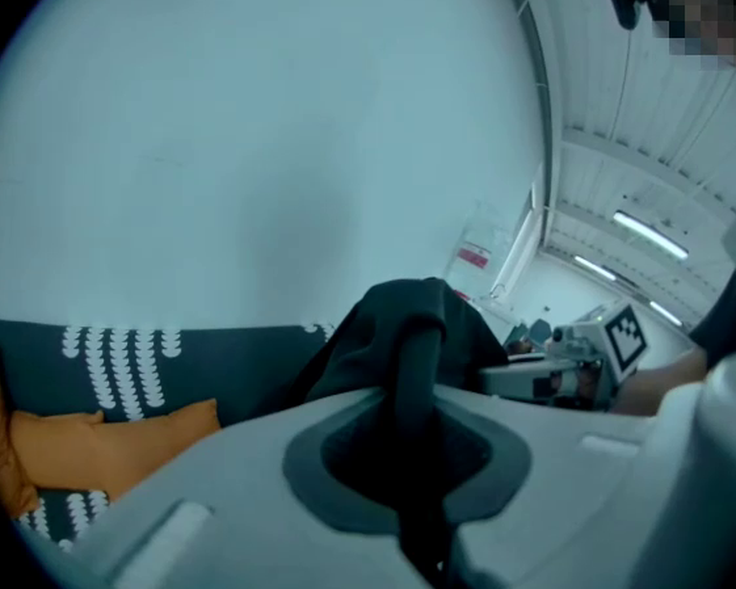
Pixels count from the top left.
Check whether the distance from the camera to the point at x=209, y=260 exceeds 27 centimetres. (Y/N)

Y

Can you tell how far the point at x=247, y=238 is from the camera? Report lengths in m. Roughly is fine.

0.48 metres

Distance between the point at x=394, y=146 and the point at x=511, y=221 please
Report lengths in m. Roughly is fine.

2.02 metres

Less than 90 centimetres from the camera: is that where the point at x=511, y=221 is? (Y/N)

N

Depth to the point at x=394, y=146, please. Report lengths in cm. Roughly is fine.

59 centimetres

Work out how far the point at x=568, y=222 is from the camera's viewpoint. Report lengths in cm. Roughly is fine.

317 centimetres

